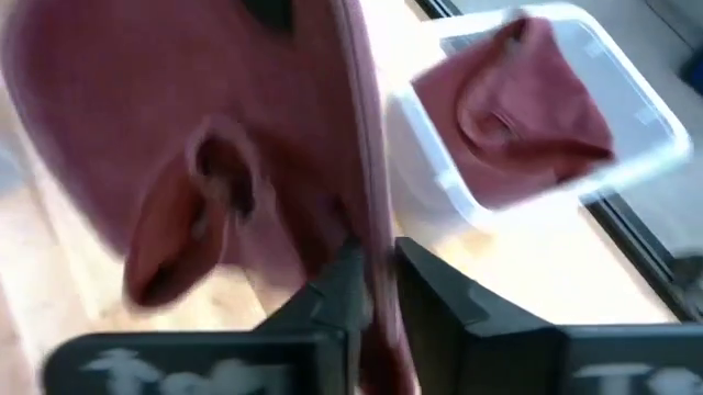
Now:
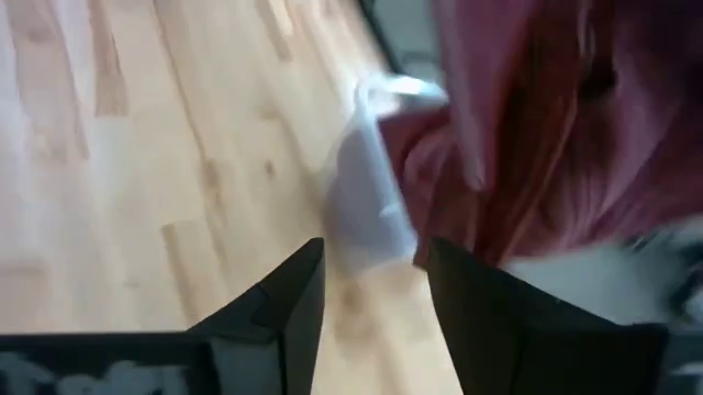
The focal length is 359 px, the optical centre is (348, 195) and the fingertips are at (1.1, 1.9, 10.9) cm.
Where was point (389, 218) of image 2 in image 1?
[449, 191]
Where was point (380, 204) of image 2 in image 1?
[437, 176]
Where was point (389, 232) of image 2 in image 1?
[452, 203]
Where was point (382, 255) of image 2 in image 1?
[450, 226]
